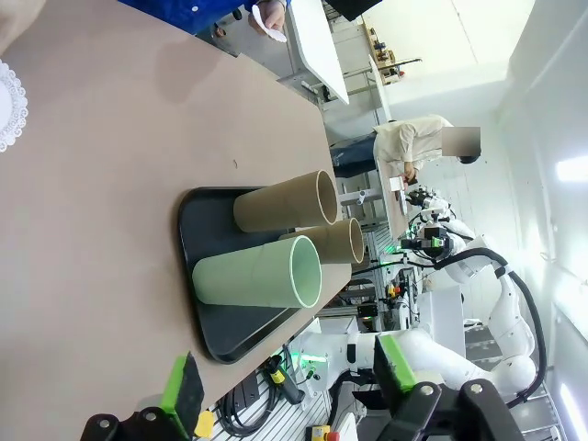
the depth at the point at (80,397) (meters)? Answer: 0.25 m
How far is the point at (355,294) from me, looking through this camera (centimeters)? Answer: 272 cm
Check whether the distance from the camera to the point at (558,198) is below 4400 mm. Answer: yes
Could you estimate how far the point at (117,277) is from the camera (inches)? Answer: 13 in
